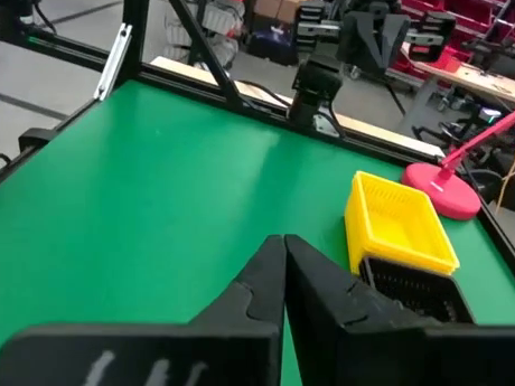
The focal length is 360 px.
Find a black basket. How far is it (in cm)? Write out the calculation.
Position in the image: (428, 292)
Opposite edges: (361, 270), (467, 307)
Apparent size = √((467 − 361)² + (307 − 270)²) = 112 px
Actual size ≈ 11.4 cm
Depth = focal length × actual size / apparent size = 360 × 11.4 / 112 = 36.6 cm
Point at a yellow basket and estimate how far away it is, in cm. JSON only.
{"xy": [395, 229], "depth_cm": 52.3}
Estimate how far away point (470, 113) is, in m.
3.193
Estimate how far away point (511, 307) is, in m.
0.482
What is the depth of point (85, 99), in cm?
229.7
